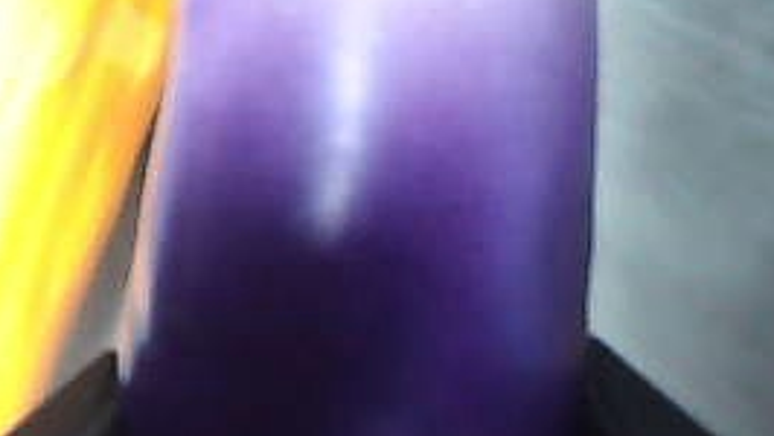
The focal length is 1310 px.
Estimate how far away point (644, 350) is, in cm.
21.2
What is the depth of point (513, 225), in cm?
9.0
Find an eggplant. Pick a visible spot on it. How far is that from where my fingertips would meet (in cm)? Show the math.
Where the fingertips would meet: pixel (353, 389), depth: about 12.3 cm
Eggplant: pixel (365, 257), depth: about 8.6 cm
Ahead = object depth - fingertip depth = 8.6 - 12.3 = -3.7 cm
Right of the fingertips: about 0.0 cm
Down from the fingertips: about -1.8 cm
Total distance = sqrt(ahead^2 + right^2 + down^2) = sqrt((-3.7)^2 + 0.0^2 + (-1.8)^2) = 4.1 cm
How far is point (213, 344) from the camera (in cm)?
8.9
